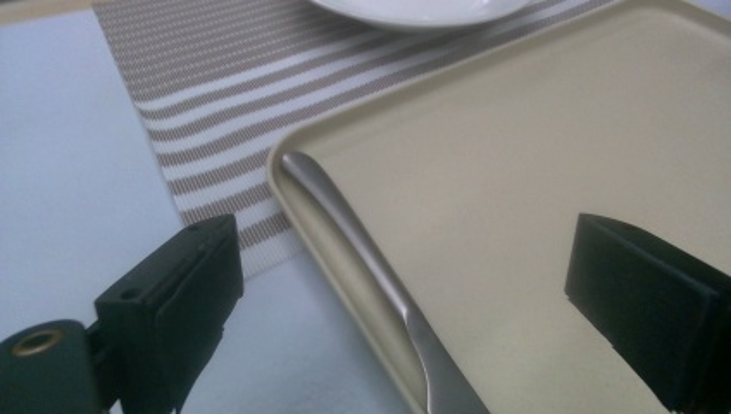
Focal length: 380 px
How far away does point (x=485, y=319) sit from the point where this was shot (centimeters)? Depth: 16.3 centimeters.
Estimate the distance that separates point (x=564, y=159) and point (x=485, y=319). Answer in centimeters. It comes to 11.5 centimeters.
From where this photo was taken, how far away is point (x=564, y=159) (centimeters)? Maybe 21.8 centimeters.
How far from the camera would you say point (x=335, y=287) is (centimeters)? 15.6 centimeters.
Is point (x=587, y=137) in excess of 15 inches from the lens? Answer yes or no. No.
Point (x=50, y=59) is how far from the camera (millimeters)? That's 261 millimeters.
